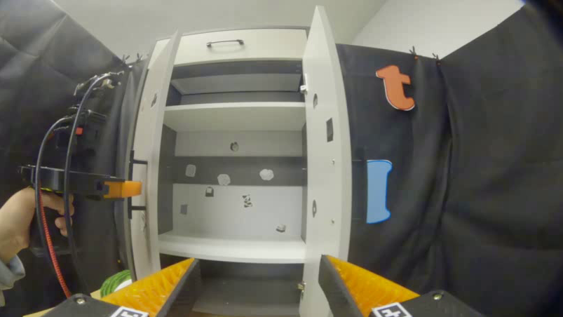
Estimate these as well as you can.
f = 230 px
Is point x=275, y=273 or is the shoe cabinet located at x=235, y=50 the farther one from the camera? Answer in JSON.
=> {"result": "point x=275, y=273"}
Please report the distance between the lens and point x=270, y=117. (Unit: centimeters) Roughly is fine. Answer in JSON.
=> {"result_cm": 69}
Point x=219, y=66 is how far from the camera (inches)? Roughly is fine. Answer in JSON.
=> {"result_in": 24}
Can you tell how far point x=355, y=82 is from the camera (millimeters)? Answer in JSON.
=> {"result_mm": 985}
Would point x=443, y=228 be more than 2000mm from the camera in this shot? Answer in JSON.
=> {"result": false}
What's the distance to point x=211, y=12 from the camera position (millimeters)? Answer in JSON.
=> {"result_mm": 1703}
